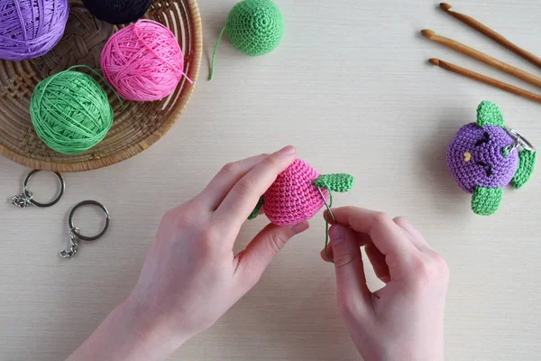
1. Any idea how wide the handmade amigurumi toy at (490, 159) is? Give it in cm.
6.4
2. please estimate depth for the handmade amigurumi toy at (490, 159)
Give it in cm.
50.2
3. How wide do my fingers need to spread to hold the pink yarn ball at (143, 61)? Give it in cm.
5.7
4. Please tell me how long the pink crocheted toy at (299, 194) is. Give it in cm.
7.1
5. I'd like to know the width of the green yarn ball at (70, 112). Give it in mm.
57
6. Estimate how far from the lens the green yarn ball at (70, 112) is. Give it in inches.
18.8
